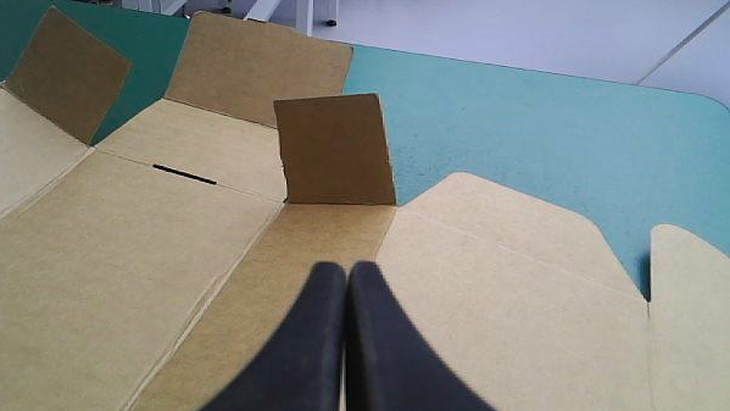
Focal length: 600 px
> Is the box at (96,273) left or right of the gripper, and by how much, in cm? Tell me briefly.
Just about 16.2 centimeters left.
> How far is the box at (96,273) in front of your fingers, counting only the gripper's forward direction, in cm? Tell me briefly.
24.1 centimeters or so.
